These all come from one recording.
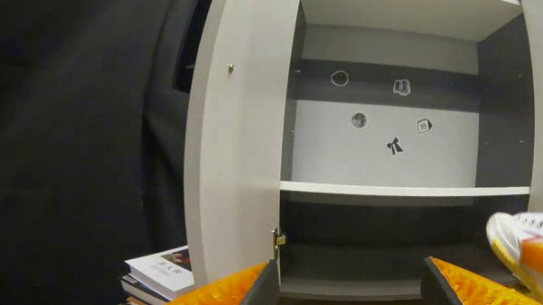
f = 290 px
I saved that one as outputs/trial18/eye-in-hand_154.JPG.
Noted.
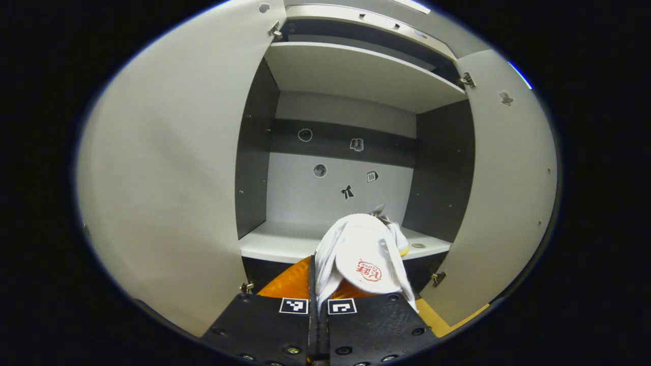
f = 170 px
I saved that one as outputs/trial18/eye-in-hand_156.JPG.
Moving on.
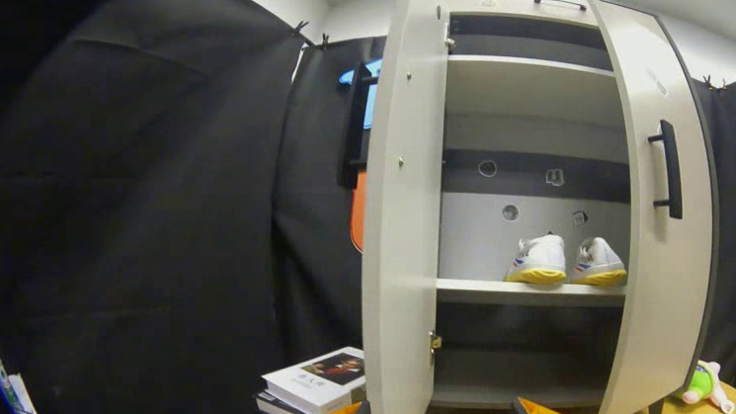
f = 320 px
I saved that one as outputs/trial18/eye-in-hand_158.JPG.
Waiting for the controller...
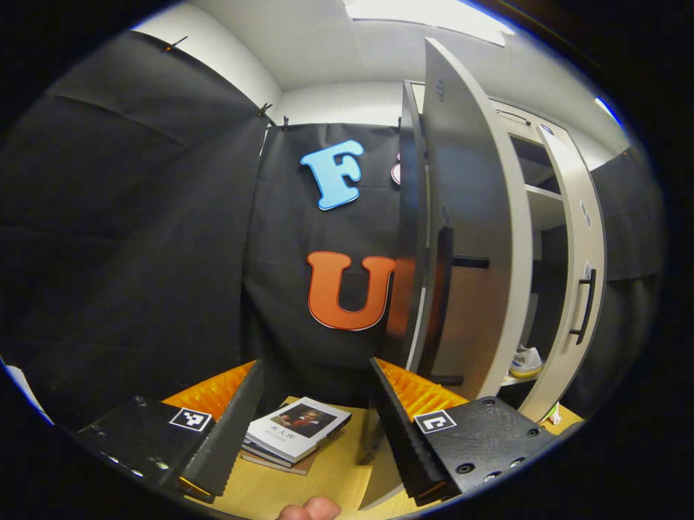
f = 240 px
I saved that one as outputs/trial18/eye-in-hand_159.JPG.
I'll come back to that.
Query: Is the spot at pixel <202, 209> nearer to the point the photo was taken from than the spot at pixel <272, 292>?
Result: yes
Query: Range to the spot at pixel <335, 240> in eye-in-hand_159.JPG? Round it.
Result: approx. 81 centimetres
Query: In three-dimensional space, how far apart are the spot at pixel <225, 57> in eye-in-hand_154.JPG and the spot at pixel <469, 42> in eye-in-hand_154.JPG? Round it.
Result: approx. 69 centimetres
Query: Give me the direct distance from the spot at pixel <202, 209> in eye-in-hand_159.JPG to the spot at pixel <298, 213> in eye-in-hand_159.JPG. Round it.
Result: approx. 35 centimetres
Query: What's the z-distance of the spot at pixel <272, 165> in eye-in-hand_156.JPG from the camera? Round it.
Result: approx. 45 centimetres
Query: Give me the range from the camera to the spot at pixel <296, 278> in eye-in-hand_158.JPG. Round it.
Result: approx. 94 centimetres
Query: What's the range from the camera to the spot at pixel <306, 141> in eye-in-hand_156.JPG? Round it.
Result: approx. 44 centimetres
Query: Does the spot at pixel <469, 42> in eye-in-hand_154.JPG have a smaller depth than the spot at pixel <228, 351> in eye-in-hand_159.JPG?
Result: yes
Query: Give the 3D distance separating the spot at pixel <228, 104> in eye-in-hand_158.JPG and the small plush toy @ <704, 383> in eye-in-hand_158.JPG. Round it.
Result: approx. 144 centimetres
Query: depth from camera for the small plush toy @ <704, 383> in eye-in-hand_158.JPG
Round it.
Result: approx. 26 centimetres
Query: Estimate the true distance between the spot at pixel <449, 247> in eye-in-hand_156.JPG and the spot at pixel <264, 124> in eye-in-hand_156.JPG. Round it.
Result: approx. 54 centimetres
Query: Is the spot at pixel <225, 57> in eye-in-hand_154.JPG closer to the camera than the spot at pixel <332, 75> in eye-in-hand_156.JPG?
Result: yes
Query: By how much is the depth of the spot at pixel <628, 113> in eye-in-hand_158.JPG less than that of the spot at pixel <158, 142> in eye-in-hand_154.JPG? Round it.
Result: 63 centimetres
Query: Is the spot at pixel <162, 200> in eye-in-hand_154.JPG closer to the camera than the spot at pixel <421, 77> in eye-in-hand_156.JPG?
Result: no
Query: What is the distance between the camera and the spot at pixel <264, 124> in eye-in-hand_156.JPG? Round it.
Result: approx. 32 centimetres
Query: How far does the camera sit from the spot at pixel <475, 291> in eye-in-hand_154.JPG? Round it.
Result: approx. 9 centimetres
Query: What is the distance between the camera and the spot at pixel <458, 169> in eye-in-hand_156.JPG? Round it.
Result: approx. 30 centimetres
